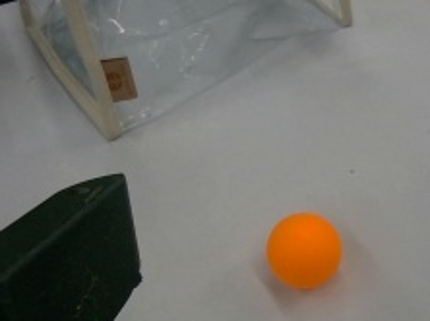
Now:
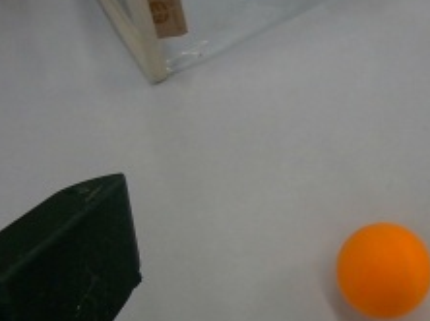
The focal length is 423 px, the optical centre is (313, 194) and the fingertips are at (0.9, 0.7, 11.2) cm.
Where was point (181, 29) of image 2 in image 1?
[132, 94]
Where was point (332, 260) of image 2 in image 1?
[263, 251]
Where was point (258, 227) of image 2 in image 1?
[202, 237]
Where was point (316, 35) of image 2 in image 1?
[244, 93]
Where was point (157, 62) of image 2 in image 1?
[113, 123]
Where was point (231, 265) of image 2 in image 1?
[181, 268]
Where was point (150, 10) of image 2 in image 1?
[106, 80]
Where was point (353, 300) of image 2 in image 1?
[282, 275]
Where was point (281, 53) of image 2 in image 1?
[216, 108]
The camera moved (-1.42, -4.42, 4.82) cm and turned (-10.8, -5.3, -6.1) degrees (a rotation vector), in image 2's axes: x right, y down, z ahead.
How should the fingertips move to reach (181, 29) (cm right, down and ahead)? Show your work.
Same point in image 1: (132, 94)
Lens distortion: small
With the camera's turn undone = (132, 94) rotated by (10.8, 5.3, 6.1) degrees = (182, -8)
Disparity in y = -8 - 29 = -37 px
Pixels from centre = -8 - 194 = -202 px
Depth = (focal length * move down - pixels from centre * move ahead) / disparity = (423 * (-4.42) - (-202) * 4.82) / (-37) = (-1869.66 - (-973.64)) / (-37) = -896.02 / (-37) = 24.2 cm
Right of the camera = (x - centre x) * depth / focal length = (181 - 313) * 24.2 / 423 = -7.6 cm
Down from the camera = (y - centre y) * depth / focal length = (29 - 194) * 24.2 / 423 = -9.4 cm
From the fingertips = (right, down, depth) - fingertips = (-7.6, -9.4, 24.2) - (0.9, 0.7, 11.2) = (-8.5, -10.1, 13.0) cm
Would the fingertips close on that exact spot? no
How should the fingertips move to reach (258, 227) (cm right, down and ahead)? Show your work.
Same point in image 1: (202, 237)
Lens distortion: small
With the camera's turn undone = (202, 237) rotated by (10.8, 5.3, 6.1) degrees = (243, 147)
Disparity in y = 147 - 227 = -80 px
Pixels from centre = 147 - 194 = -47 px
Depth = (focal length * move down - pixels from centre * move ahead) / disparity = (423 * (-4.42) - (-47) * 4.82) / (-80) = (-1869.66 - (-226.54)) / (-80) = -1643.12 / (-80) = 20.5 cm
Right of the camera = (x - centre x) * depth / focal length = (258 - 313) * 20.5 / 423 = -2.7 cm
Down from the camera = (y - centre y) * depth / focal length = (227 - 194) * 20.5 / 423 = 1.6 cm
From the fingertips = (right, down, depth) - fingertips = (-2.7, 1.6, 20.5) - (0.9, 0.7, 11.2) = (-3.6, 0.9, 9.3) cm
Would the fingertips close on that exact spot? no
